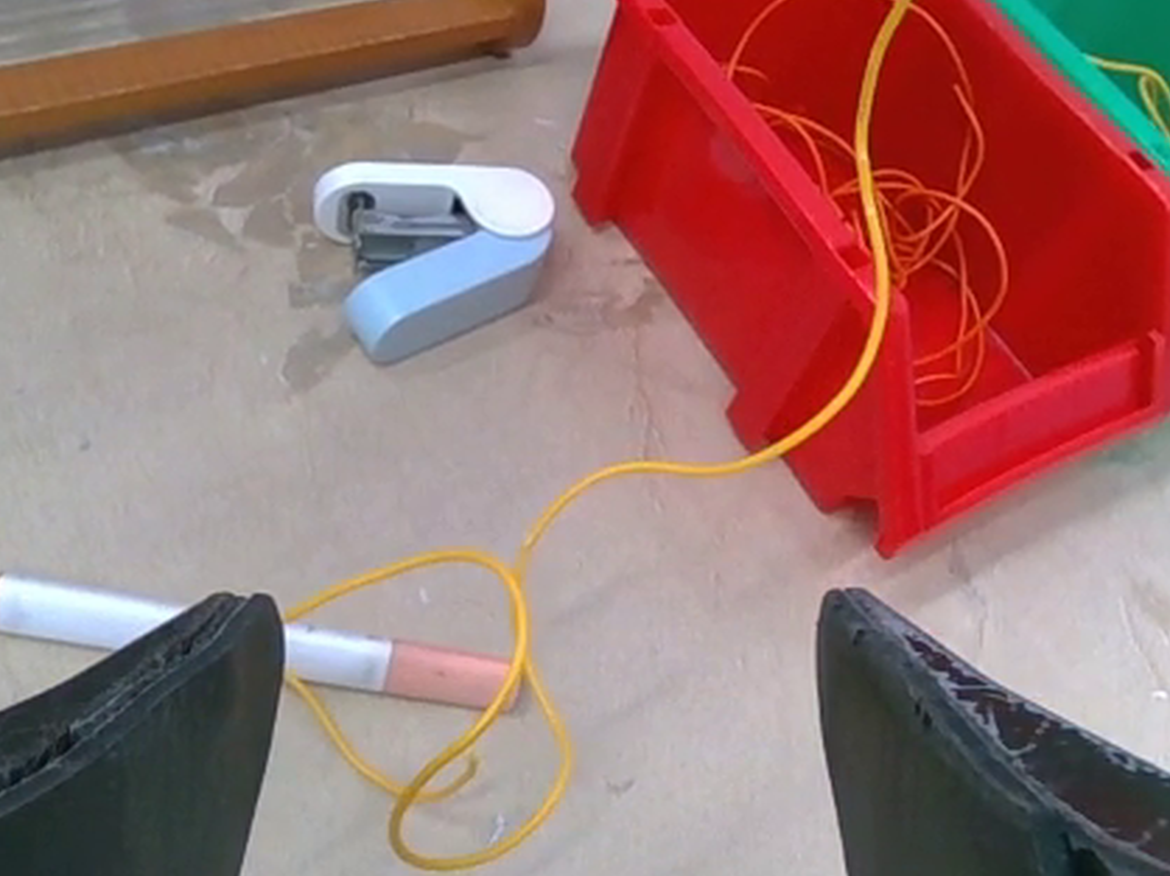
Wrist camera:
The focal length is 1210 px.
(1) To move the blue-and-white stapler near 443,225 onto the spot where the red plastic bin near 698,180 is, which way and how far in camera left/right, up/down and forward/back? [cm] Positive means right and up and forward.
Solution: (+7.1, +1.2, -0.3)
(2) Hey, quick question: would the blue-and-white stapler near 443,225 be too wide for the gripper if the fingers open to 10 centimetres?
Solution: No.
